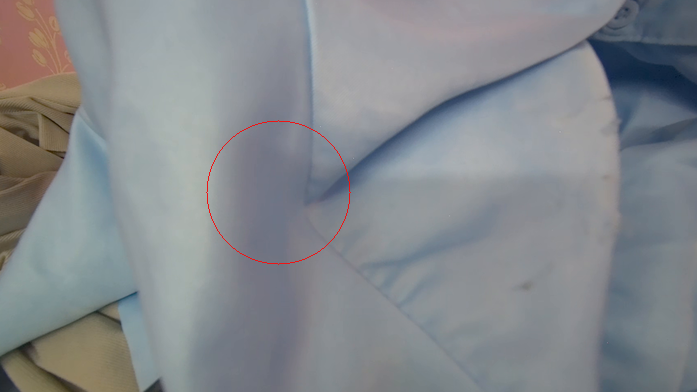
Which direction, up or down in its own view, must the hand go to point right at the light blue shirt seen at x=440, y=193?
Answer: up
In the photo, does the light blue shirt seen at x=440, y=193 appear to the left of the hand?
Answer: no
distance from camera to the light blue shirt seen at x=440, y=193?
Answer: 0.074 m
